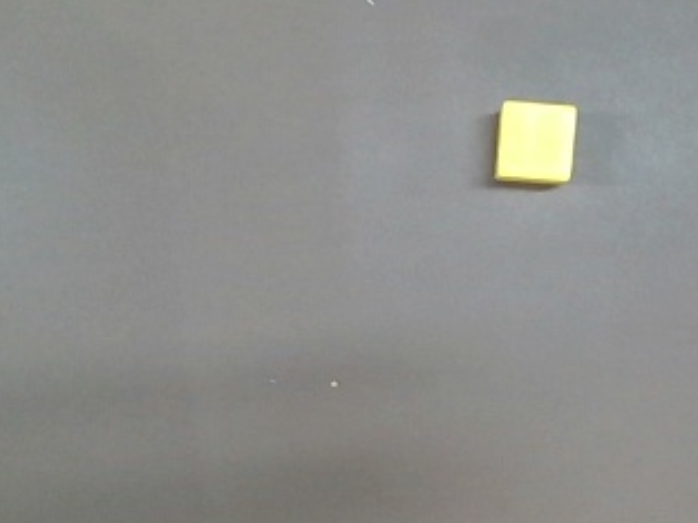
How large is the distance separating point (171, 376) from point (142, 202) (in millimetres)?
129

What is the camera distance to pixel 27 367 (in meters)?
0.675

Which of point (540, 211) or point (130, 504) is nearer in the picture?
point (540, 211)

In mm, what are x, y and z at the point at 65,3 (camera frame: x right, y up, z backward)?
(-198, 181, -658)

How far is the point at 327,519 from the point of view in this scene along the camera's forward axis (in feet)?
2.123

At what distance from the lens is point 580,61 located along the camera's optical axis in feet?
1.993

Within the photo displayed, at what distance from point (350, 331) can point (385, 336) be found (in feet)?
0.087

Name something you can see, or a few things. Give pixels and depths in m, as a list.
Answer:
- block [533,141]: 0.573 m

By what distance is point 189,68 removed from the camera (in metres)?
0.647

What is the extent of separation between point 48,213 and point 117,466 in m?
0.194

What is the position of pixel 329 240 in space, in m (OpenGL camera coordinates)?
(-0.012, 0.014, -0.638)

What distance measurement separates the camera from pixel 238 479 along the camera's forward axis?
2.151 ft

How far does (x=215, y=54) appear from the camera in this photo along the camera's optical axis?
64.4 centimetres

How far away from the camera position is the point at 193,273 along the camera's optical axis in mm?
654

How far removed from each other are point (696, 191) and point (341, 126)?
258mm

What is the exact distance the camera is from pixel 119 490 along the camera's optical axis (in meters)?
0.670
